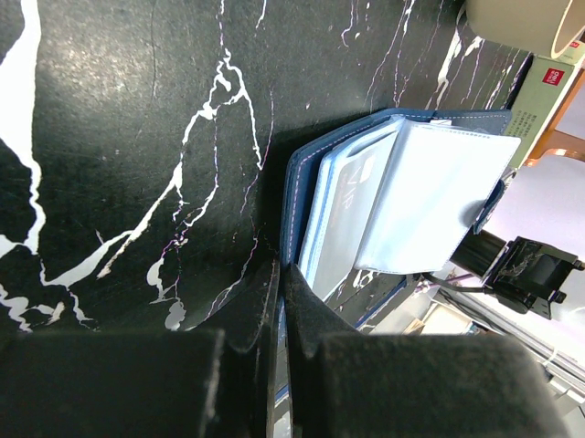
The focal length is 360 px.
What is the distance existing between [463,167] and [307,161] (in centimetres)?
9.7

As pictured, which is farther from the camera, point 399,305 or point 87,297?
point 399,305

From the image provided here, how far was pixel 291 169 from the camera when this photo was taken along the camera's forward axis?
0.118 meters

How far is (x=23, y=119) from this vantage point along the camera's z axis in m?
0.063

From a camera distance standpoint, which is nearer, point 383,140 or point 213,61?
point 213,61

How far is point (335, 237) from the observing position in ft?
0.515

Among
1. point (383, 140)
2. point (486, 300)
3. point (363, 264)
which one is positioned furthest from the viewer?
point (486, 300)

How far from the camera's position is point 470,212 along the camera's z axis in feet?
0.637

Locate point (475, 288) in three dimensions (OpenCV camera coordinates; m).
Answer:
(0.263, 0.093, 0.493)

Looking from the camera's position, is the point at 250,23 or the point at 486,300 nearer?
the point at 250,23

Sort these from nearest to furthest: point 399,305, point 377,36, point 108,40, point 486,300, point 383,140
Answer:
1. point 108,40
2. point 377,36
3. point 383,140
4. point 399,305
5. point 486,300

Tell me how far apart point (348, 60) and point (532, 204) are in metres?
0.728

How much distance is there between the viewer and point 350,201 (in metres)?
0.152

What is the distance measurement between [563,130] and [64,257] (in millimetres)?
757

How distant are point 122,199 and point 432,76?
166mm

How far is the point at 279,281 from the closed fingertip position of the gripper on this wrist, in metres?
0.021

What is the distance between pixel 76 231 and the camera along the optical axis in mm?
82

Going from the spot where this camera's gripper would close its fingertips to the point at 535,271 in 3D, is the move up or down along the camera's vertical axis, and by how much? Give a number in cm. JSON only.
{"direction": "down", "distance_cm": 4.2}

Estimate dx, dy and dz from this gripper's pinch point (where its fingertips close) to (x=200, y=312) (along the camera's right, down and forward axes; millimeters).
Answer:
(-31, 16, -11)

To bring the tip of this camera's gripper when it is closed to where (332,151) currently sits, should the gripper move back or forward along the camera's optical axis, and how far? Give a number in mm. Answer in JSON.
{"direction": "back", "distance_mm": 23}

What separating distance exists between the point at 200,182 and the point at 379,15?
0.283 ft

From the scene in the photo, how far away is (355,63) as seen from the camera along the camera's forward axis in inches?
5.04

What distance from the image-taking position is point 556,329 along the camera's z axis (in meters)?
0.709

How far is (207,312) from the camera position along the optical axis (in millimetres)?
142

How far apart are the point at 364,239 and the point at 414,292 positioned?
38.1cm

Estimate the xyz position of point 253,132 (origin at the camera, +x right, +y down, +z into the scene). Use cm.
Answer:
(-1.0, -2.7, 10.9)

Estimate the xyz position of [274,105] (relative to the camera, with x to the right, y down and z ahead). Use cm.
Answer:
(-0.3, -3.5, 10.9)
